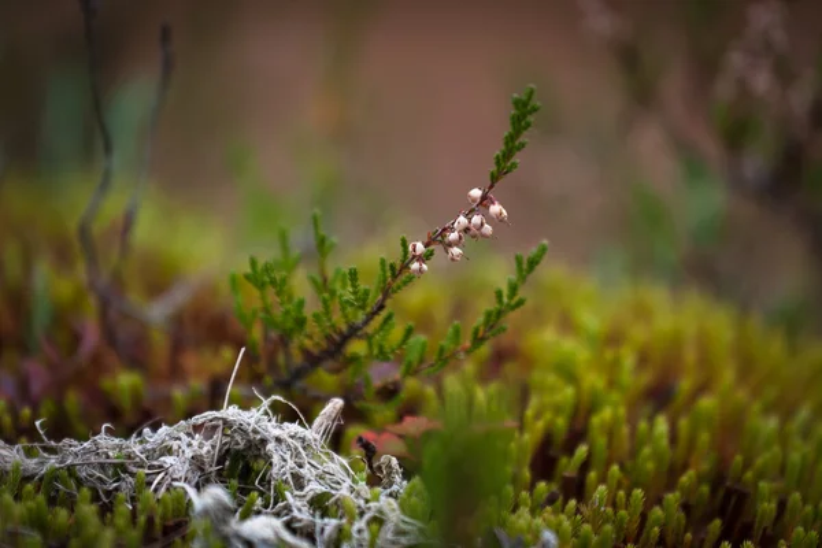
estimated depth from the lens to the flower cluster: 251mm
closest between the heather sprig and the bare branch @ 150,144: The heather sprig
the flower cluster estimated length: 26mm
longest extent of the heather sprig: 100mm
